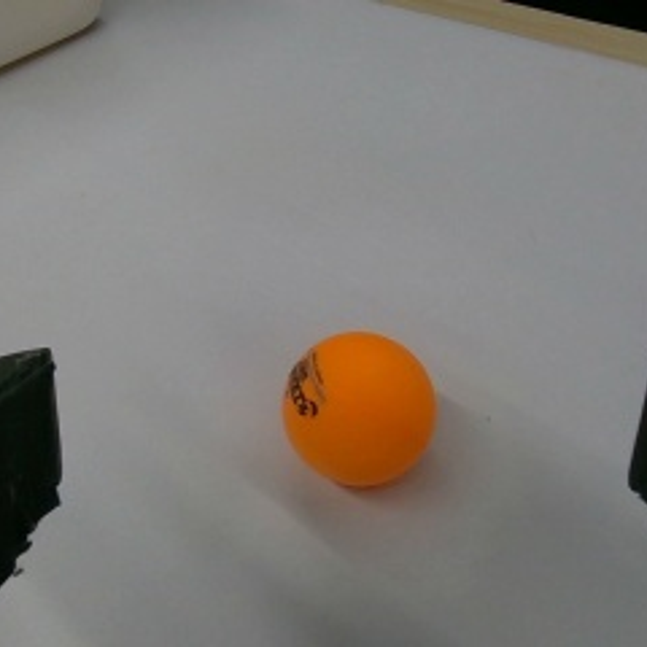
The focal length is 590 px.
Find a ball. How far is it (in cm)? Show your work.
Pixel: (359, 408)
Opposite edges: (281, 409), (435, 409)
Span in pixels = 435 - 281 = 154 px
True span ≈ 3.8 cm
Depth = focal length · true span / span in pixels = 590 · 3.8 / 154 = 14.6 cm
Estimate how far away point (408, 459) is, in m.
0.143
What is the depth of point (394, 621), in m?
0.136
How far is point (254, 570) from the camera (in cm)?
14.6
